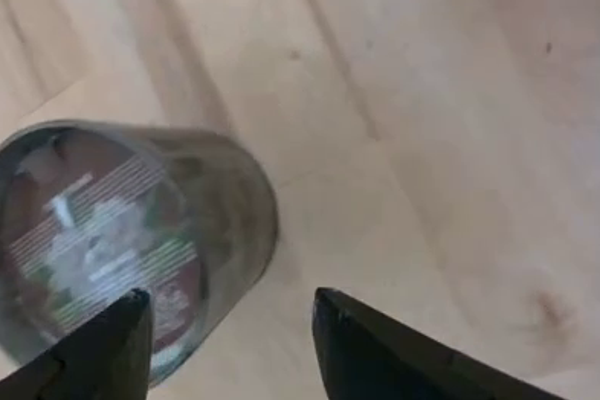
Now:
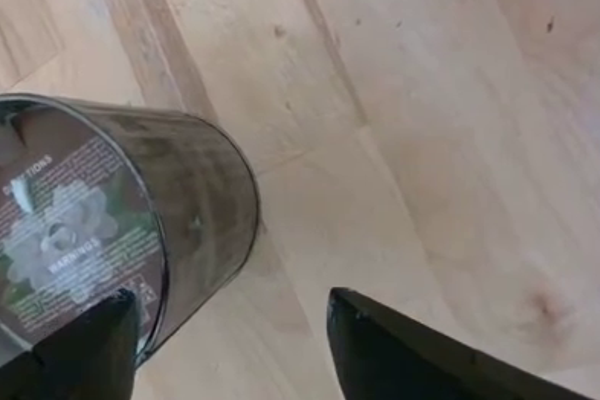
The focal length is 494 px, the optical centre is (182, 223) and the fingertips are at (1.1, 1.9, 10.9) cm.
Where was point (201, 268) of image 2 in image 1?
[230, 276]
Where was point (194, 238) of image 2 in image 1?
[226, 250]
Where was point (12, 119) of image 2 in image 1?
[55, 142]
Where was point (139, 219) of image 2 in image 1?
[174, 232]
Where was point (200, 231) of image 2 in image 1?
[231, 243]
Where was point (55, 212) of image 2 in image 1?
[94, 226]
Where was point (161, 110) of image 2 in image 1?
[184, 129]
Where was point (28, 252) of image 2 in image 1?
[68, 263]
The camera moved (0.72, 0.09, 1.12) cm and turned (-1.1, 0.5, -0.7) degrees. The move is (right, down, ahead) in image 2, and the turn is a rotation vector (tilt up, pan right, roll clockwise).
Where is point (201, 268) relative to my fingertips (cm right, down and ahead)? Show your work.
In image 1: (230, 276)
Lens distortion: small
Corrected for the turn = (230, 276) rotated by (1.1, -0.5, 0.7) degrees = (225, 267)
Shift in x = 225 - 201 = 24 px
Pixels from centre = 225 - 182 = 43 px
Depth = (focal length * move right - pixels from centre * move ahead) / shift = (494 * 0.72 - 43 * 1.12) / 24 = (355.68 - 48.16) / 24 = 307.52 / 24 = 12.8 cm
Right of the camera = (x - centre x) * depth / focal length = (201 - 182) * 12.8 / 494 = 0.5 cm
Down from the camera = (y - centre y) * depth / focal length = (268 - 223) * 12.8 / 494 = 1.2 cm
Offset = (right, down, depth) - fingertips = (0.5, 1.2, 12.8) - (1.1, 1.9, 10.9) = (-0.6, -0.7, 1.9) cm
Would closing now pinch that exact spot? no
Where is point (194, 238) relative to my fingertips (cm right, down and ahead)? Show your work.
In image 1: (226, 250)
Lens distortion: small
Corrected for the turn = (226, 250) rotated by (1.1, -0.5, 0.7) degrees = (221, 241)
Shift in x = 221 - 194 = 27 px
Pixels from centre = 221 - 182 = 39 px
Depth = (focal length * move right - pixels from centre * move ahead) / shift = (494 * 0.72 - 39 * 1.12) / 27 = (355.68 - 43.68) / 27 = 312 / 27 = 11.6 cm
Right of the camera = (x - centre x) * depth / focal length = (194 - 182) * 11.6 / 494 = 0.3 cm
Down from the camera = (y - centre y) * depth / focal length = (238 - 223) * 11.6 / 494 = 0.4 cm
Offset = (right, down, depth) - fingertips = (0.3, 0.4, 11.6) - (1.1, 1.9, 10.9) = (-0.8, -1.5, 0.7) cm
Would closing now pinch that exact spot? maybe
